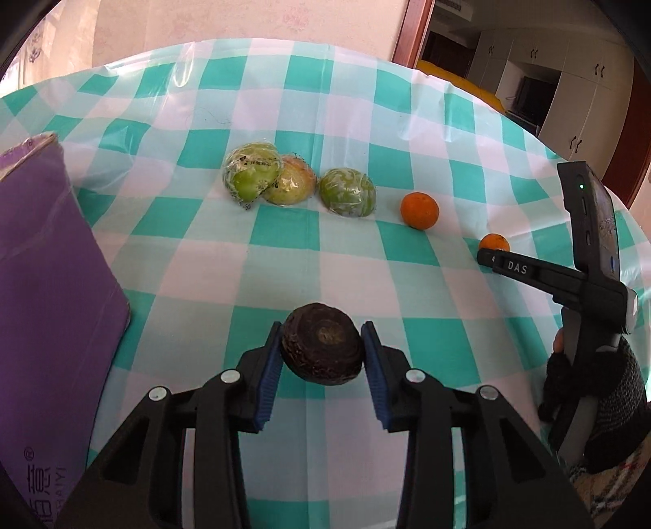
the teal-and-white checked plastic tablecloth @ (228, 261) z distance from camera = 18cm.
the point at (280, 391) depth (from camera) = 12cm.
front-most of the point at (174, 177), the point at (383, 119) = The point at (174, 177).
measured distance the point at (280, 391) to the teal-and-white checked plastic tablecloth @ (228, 261) = 10cm.
the point at (430, 229) distance from lens = 26cm.
the point at (274, 183) to the point at (430, 229) straight line = 17cm.
point-to-point distance the point at (382, 241)–the point at (516, 335) = 16cm.
